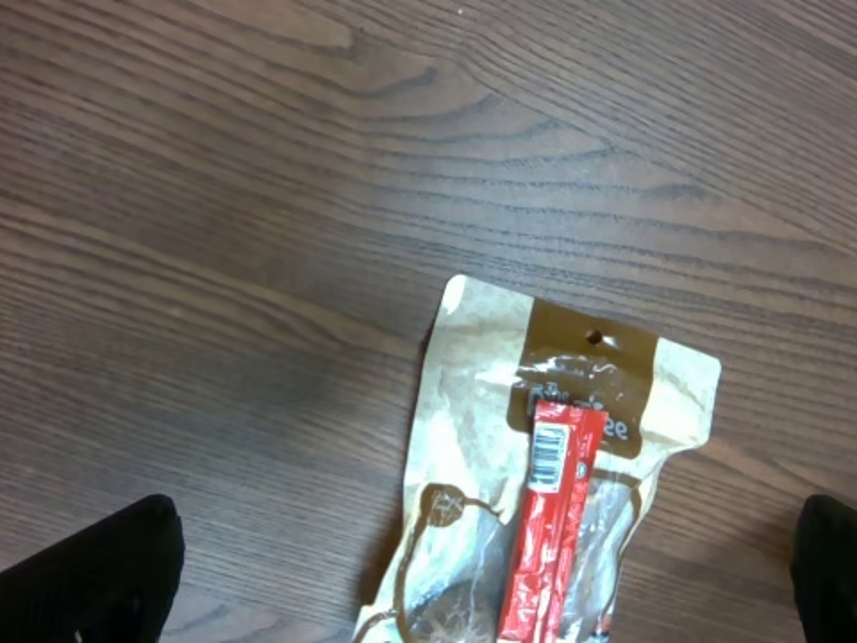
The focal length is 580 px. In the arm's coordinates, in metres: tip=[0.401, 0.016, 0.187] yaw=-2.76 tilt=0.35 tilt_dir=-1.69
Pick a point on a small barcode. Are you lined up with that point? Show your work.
Small barcode: at (549, 449)
Going straight down, the gripper lands at: (408, 333)
Gap right in the image ≈ 0.061 m
Gap up in the image ≈ -0.049 m
Image right, in the arm's axes = (cos(yaw), sin(yaw)) = (cos(-2.76), sin(-2.76)) = (-0.928, -0.372)
Image up, in the arm's axes = (-sin(yaw), cos(yaw)) = (0.372, -0.928)
Move = gap right × image right + gap up × image up = 0.061 × (-0.928, -0.372) + (-0.049) × (0.372, -0.928) = (-0.075, 0.023) m
Target = tip + move = (0.401, 0.016) + (-0.075, 0.023) = (0.326, 0.039) m
Distance to move = √((-0.075)² + 0.023²) = 0.078 m
Lined up (within 0.02 m)? 0.078 ≥ 0.02, so no
